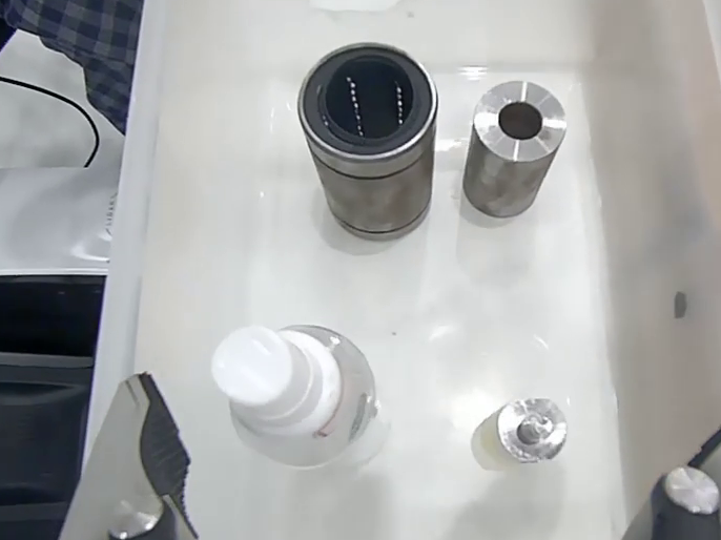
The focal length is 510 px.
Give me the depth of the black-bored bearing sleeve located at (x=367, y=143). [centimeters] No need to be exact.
The black-bored bearing sleeve located at (x=367, y=143) sits about 18 cm away.
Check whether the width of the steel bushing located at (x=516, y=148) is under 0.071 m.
Yes
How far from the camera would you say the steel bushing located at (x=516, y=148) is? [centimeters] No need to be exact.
I'd say 20 cm.
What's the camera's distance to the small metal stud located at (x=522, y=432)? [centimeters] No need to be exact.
About 18 cm.
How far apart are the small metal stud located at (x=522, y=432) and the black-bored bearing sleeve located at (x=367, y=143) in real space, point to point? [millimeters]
Somewhere around 118 mm.
